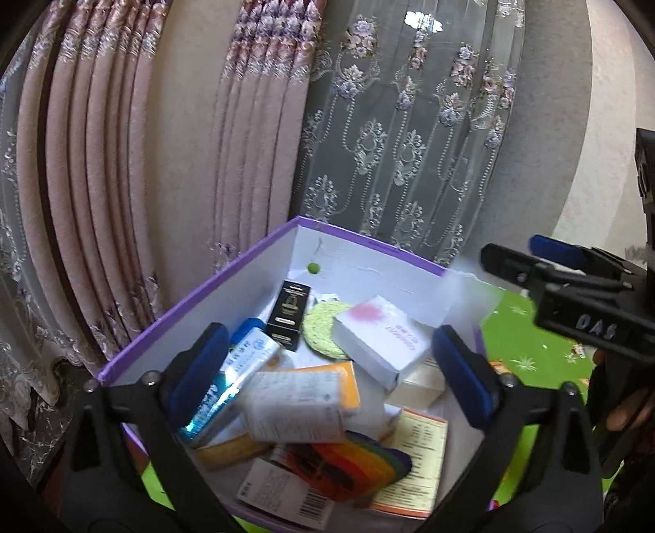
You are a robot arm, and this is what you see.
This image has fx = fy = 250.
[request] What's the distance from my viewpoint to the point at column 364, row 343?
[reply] 21.0 cm
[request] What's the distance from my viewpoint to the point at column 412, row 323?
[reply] 23.4 cm
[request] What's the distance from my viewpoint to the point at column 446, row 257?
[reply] 89.2 cm
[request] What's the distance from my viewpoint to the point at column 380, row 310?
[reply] 24.8 cm
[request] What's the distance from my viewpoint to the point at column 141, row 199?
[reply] 58.0 cm
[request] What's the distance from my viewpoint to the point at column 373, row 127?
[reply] 82.0 cm
